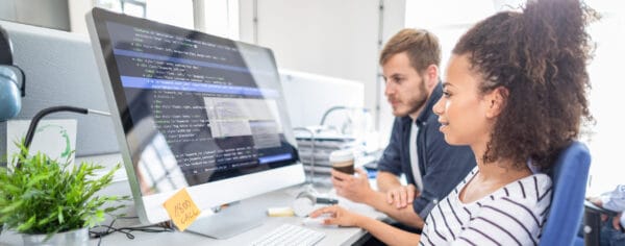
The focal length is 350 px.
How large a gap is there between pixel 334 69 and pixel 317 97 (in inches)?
56.7

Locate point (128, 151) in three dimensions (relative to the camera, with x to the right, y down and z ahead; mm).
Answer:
(-335, 52, 631)

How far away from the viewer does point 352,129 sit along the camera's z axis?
2105 mm

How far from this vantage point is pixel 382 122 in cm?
314

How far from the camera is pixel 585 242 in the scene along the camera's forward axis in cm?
150

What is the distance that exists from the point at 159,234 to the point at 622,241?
6.62 ft

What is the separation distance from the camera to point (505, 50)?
2.02 ft

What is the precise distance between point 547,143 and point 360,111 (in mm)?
1851

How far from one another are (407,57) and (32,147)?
1.10m

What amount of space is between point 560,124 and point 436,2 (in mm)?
2654

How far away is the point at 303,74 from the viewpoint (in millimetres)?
1870

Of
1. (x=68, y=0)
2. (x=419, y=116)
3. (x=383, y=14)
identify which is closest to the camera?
(x=419, y=116)

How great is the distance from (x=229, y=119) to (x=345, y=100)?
1711mm

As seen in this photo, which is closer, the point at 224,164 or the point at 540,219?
the point at 540,219

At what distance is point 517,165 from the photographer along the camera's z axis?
64cm

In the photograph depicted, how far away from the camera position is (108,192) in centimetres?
85

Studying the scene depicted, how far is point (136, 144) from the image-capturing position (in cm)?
65

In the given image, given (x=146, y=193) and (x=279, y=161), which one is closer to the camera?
(x=146, y=193)

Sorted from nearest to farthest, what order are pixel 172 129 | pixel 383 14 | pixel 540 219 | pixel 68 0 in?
pixel 540 219 → pixel 172 129 → pixel 68 0 → pixel 383 14

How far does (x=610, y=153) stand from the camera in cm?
248

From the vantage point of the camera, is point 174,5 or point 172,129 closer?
point 172,129

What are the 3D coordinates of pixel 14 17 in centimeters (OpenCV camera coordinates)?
(-202, -71, 234)

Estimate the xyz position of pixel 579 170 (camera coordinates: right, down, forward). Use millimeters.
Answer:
(391, 69, 507)
